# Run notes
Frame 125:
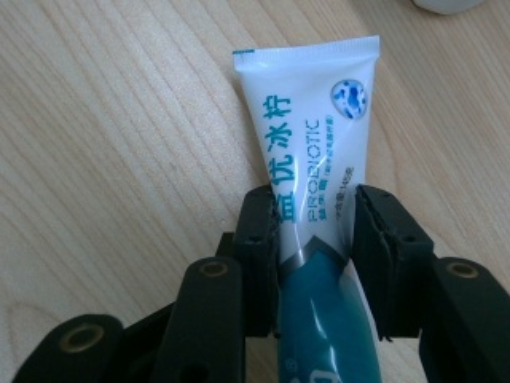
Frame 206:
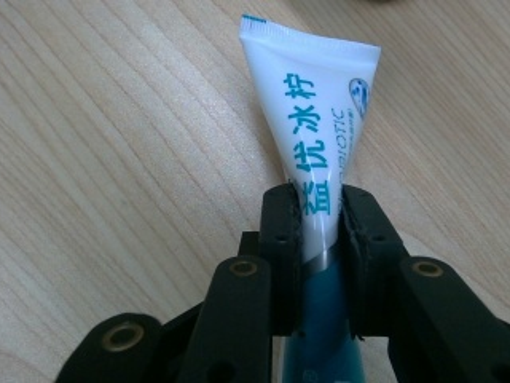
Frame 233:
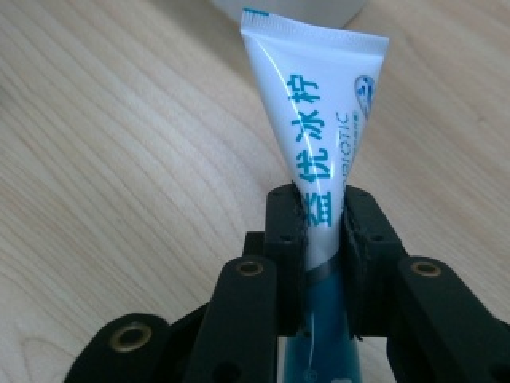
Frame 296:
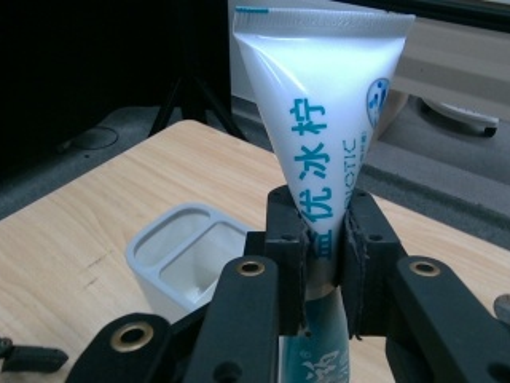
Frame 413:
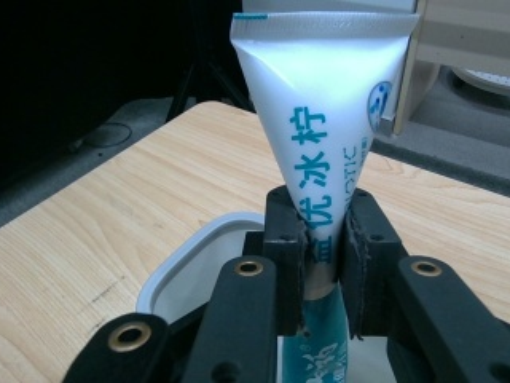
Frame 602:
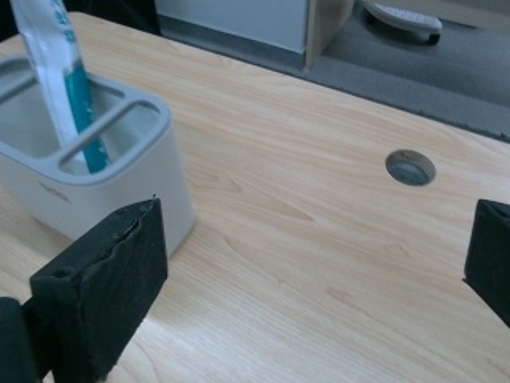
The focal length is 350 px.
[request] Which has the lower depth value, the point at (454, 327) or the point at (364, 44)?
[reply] the point at (454, 327)
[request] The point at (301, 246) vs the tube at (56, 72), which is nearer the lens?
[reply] the tube at (56, 72)
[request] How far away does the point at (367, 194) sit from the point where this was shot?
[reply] 0.312m
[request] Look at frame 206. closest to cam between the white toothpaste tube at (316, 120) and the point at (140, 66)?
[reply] the white toothpaste tube at (316, 120)
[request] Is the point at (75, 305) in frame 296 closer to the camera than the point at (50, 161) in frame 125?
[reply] no
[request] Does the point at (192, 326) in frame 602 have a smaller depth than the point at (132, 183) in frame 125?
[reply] no
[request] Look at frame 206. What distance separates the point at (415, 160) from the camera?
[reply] 0.119m
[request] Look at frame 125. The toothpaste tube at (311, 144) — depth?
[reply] 0.088m
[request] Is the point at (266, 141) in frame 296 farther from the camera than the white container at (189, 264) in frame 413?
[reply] yes
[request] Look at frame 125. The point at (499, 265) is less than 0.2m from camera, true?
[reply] yes
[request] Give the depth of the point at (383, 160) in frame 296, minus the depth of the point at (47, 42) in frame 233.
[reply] 1.294m
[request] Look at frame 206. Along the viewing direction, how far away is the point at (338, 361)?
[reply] 0.074m
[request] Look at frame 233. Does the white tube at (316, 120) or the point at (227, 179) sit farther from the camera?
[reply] the point at (227, 179)
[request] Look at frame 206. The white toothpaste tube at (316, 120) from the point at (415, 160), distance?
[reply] 0.054m
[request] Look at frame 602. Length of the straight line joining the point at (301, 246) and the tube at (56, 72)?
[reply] 0.209m
